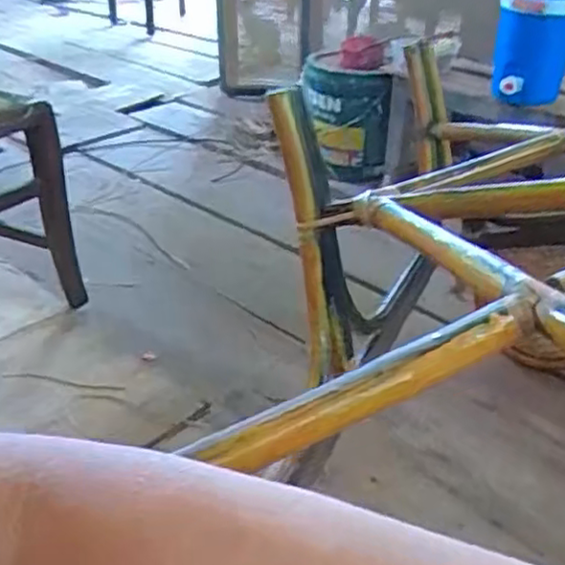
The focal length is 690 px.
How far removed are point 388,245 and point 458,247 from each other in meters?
0.958

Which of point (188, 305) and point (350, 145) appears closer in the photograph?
point (188, 305)

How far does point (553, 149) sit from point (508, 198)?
0.222 meters

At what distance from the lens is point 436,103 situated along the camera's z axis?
1.187m

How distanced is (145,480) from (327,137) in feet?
6.173

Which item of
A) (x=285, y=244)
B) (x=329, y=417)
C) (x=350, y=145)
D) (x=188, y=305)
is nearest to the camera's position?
(x=329, y=417)

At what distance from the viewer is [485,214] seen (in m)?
0.676

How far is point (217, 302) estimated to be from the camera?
62.39 inches

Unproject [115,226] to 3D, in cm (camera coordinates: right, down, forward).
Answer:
(-45.4, -15.3, 188.8)

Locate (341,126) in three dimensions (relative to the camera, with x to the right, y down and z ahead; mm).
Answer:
(172, -452, 1988)

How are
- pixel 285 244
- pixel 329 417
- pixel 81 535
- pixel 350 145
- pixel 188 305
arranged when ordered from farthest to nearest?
pixel 350 145 > pixel 285 244 > pixel 188 305 > pixel 329 417 > pixel 81 535

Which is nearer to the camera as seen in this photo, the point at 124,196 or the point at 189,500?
the point at 189,500

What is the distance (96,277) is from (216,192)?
58.2 centimetres

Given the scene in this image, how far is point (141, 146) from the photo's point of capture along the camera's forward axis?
2.340 m

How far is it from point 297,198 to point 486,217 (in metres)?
0.198

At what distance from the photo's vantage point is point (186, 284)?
5.329ft

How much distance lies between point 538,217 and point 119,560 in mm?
589

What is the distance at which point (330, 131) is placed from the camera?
78.78 inches

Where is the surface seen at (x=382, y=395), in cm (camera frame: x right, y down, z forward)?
(5.5, 6.1, 37.3)

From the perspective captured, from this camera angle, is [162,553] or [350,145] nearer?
[162,553]

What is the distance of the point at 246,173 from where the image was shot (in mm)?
2110

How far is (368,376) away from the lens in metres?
0.373

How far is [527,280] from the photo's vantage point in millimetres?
442
